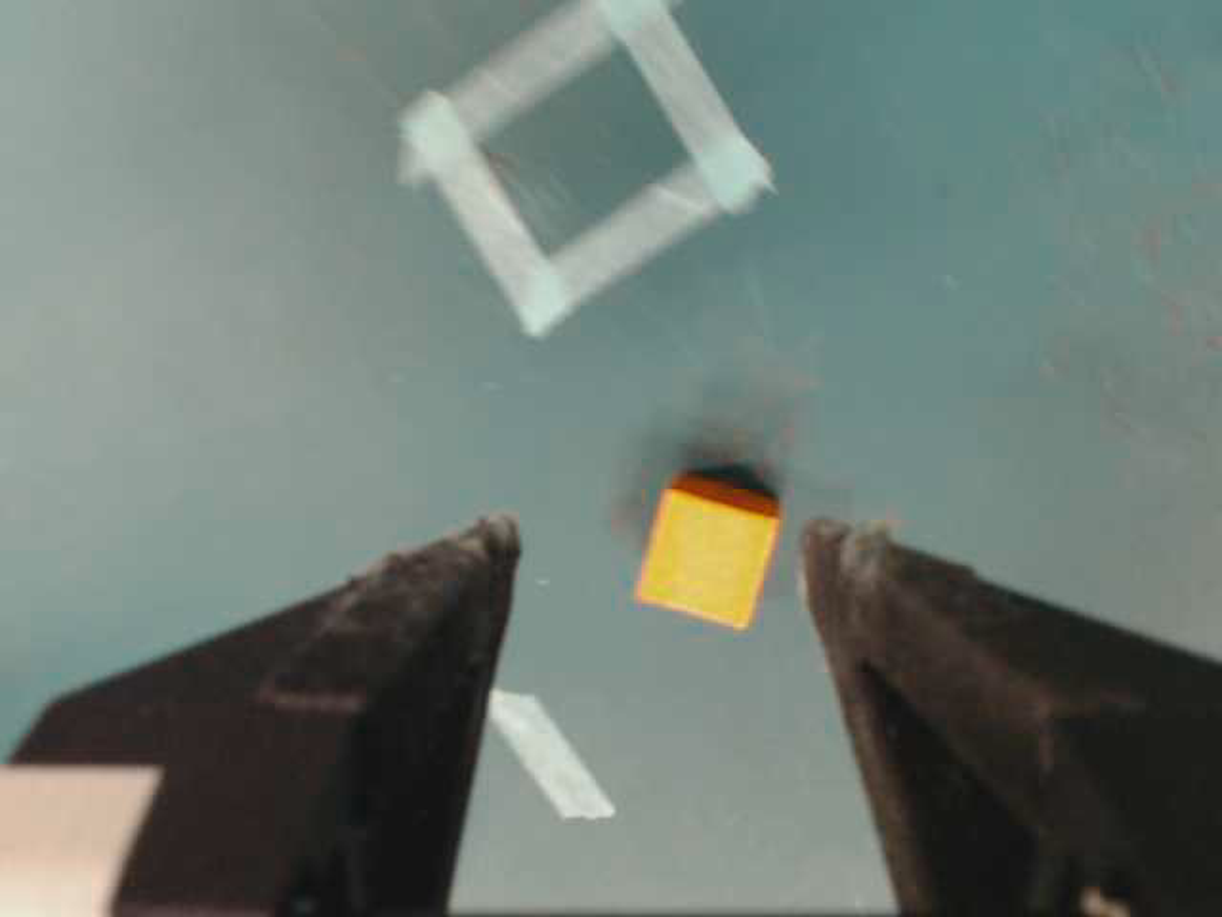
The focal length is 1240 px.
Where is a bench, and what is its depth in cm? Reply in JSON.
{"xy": [995, 287], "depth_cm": 28.0}
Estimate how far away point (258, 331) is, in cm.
31.3
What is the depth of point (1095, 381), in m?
0.281
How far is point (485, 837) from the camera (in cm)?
33.2
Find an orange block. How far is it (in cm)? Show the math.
Position in the image: (711, 551)
Edge pixels: (692, 612), (727, 485)
Size in pixels = √((727 − 692)² + (612 − 485)²) = 132 px
Physical size ≈ 3.1 cm
Depth = focal length × physical size / size in pixels = 1240 × 3.1 / 132 = 29.1 cm
